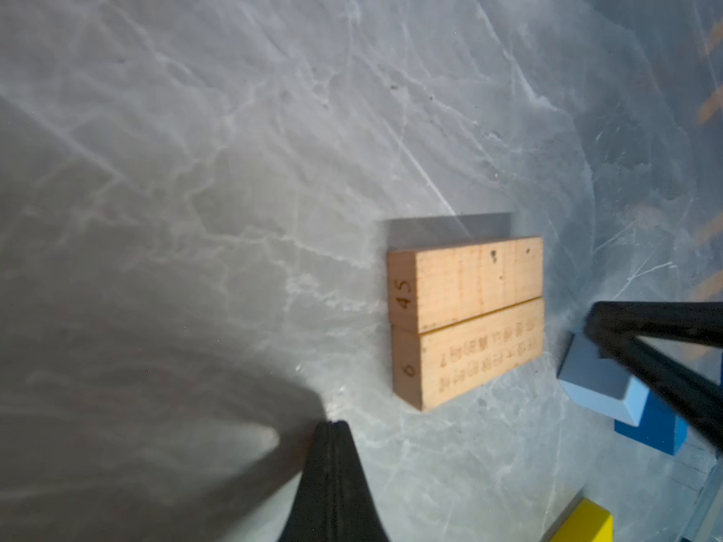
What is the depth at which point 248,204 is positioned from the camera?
80mm

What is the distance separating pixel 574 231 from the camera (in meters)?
0.188

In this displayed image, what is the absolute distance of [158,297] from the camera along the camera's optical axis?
69 millimetres

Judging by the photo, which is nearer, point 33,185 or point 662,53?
point 33,185

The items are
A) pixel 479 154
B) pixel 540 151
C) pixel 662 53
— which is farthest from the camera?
pixel 662 53

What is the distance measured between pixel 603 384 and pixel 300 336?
16.9 cm

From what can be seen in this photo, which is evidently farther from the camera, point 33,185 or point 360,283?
point 360,283

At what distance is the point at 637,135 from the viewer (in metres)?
0.231

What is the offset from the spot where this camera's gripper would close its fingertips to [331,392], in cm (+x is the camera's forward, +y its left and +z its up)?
(0.5, 0.0, 1.2)

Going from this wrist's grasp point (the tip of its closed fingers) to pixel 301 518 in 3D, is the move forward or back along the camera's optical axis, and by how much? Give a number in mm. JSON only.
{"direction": "back", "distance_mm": 34}

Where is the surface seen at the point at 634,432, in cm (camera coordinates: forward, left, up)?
(23.6, -19.0, -10.6)

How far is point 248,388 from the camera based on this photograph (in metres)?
0.083

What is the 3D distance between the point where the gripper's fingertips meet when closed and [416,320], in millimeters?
44

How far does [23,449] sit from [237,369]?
0.145 feet

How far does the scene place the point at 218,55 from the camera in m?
0.073

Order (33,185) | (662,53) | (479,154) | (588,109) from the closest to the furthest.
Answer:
(33,185) < (479,154) < (588,109) < (662,53)

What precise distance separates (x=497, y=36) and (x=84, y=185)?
16.0cm

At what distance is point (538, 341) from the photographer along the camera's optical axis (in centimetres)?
14.3

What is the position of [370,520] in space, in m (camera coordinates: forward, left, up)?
(0.061, -0.001, -0.046)

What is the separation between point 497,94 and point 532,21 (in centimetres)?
4.5

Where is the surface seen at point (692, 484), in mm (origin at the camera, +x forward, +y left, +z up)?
(397, -381, -232)

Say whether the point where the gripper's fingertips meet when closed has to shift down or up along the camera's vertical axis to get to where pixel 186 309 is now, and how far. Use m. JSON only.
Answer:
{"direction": "up", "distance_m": 0.040}

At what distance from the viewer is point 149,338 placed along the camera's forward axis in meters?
0.069

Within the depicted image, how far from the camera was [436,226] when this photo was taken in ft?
0.400

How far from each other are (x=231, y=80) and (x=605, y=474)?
0.325 m
